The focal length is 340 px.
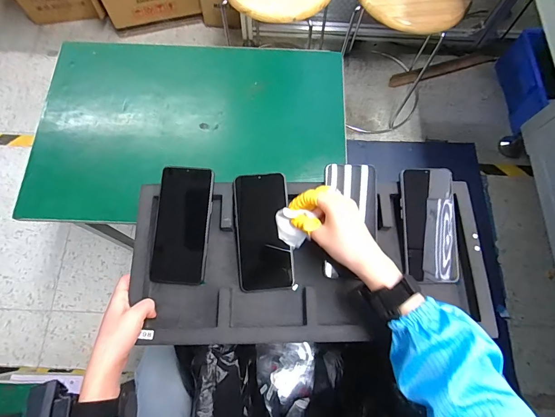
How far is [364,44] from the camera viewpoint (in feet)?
4.485

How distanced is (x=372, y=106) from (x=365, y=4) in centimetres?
47.5

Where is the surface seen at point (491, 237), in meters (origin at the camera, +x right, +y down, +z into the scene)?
(0.729, 0.100, 1.144)

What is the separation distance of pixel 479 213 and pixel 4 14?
1985 mm

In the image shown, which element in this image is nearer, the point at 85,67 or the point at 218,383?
the point at 218,383

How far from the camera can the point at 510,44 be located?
133.1 cm

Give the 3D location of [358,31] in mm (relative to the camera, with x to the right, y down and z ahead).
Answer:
(308, -669, 1270)

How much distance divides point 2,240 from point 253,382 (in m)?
0.938

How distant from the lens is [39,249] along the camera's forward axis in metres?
1.074

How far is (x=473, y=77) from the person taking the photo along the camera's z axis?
54.20 inches

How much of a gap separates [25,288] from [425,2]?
141.3cm

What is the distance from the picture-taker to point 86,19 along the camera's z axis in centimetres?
133.1

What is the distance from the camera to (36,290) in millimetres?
1034

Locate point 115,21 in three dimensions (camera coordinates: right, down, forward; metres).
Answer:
(-0.615, -0.710, 1.275)

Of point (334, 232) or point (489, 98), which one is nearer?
point (334, 232)

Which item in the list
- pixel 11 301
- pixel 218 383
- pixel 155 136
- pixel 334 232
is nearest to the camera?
pixel 334 232

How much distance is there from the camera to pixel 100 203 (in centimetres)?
63.3

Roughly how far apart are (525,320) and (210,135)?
1.105 meters

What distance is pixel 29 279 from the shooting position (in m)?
1.045

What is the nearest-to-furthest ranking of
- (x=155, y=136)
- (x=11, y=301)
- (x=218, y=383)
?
1. (x=218, y=383)
2. (x=155, y=136)
3. (x=11, y=301)

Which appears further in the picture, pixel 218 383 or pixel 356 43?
pixel 356 43

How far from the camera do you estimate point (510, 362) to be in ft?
3.339

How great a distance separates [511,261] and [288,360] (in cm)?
86.1
